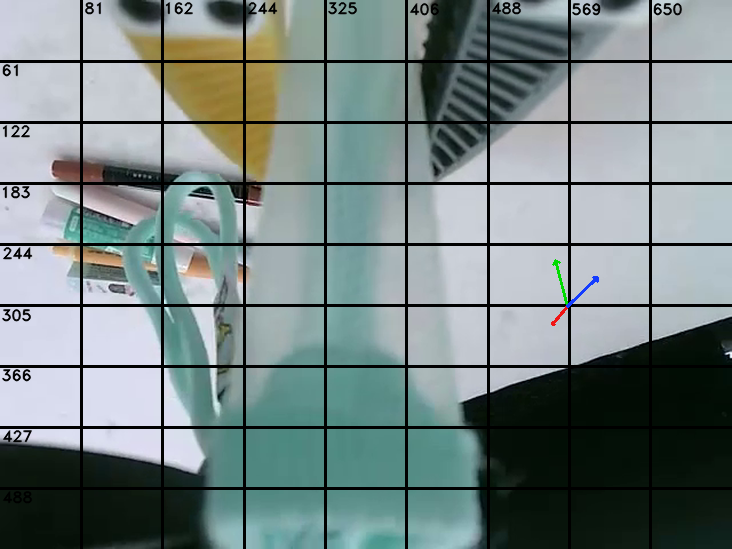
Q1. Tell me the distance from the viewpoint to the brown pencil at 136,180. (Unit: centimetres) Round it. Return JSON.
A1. {"estimate_cm": 26}

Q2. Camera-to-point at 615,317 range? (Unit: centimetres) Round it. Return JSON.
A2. {"estimate_cm": 40}

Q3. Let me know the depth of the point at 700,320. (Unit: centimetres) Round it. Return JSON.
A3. {"estimate_cm": 41}

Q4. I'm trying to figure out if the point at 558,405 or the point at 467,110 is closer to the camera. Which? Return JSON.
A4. {"estimate": "point at 467,110"}

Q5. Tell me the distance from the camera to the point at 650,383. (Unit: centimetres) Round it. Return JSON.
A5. {"estimate_cm": 58}

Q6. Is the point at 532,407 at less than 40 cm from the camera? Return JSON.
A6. {"estimate": false}

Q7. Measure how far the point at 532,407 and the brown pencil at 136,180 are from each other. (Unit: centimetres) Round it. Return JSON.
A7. {"estimate_cm": 53}

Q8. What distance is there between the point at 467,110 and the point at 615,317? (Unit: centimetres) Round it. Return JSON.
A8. {"estimate_cm": 33}

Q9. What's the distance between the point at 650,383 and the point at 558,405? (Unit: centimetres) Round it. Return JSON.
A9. {"estimate_cm": 10}

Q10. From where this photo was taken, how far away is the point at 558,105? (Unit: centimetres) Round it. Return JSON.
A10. {"estimate_cm": 26}

